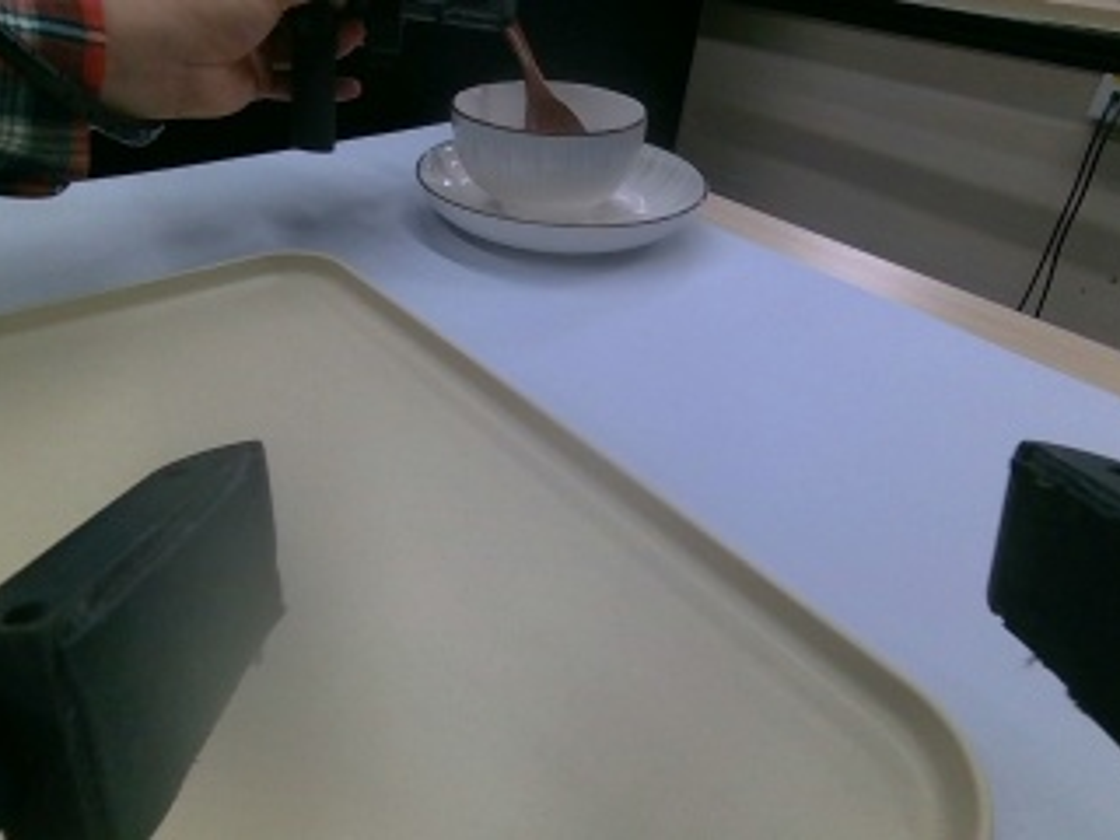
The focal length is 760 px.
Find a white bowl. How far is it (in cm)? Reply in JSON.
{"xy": [537, 169], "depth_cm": 41.6}
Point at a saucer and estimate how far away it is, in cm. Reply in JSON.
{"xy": [663, 190], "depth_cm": 47.8}
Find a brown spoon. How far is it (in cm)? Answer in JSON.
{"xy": [547, 113], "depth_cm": 47.8}
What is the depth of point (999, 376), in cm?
36.0
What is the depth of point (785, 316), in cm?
39.7
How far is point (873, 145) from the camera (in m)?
1.43
